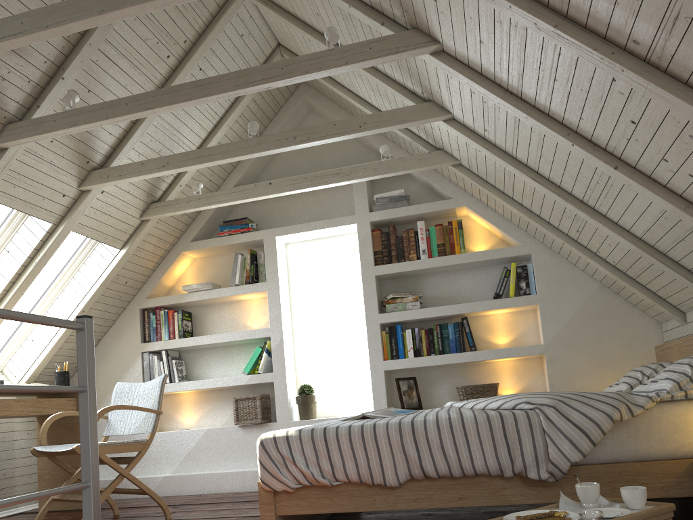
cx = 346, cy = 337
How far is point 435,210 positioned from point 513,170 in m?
1.16

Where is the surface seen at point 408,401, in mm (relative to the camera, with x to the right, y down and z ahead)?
(407, 424, 3915)

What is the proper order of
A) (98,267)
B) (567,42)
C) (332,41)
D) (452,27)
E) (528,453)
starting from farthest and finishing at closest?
(98,267)
(332,41)
(452,27)
(528,453)
(567,42)

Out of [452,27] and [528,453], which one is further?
[452,27]

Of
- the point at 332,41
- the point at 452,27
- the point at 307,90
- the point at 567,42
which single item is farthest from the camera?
the point at 307,90

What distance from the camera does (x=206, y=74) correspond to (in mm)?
3566

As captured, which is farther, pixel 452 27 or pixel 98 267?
pixel 98 267

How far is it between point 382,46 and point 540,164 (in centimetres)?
89

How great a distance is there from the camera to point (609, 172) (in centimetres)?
221

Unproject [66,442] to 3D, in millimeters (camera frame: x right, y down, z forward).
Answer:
(-1878, 705, 3994)

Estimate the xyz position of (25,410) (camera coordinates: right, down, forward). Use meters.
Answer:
(-1.92, 0.44, 3.55)

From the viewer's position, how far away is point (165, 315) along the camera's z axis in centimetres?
446

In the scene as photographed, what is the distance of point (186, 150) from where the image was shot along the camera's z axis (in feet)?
12.7

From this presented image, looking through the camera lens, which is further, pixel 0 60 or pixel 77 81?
pixel 77 81

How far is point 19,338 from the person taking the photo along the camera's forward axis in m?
4.12

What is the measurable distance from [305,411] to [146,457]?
1264 millimetres

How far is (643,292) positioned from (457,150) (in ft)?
4.18

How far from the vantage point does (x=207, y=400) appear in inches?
178

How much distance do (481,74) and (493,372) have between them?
2.18 metres

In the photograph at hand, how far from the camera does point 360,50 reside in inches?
93.8

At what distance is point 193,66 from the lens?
338 cm

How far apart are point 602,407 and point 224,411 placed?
3.13 meters

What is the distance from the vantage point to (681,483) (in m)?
1.90
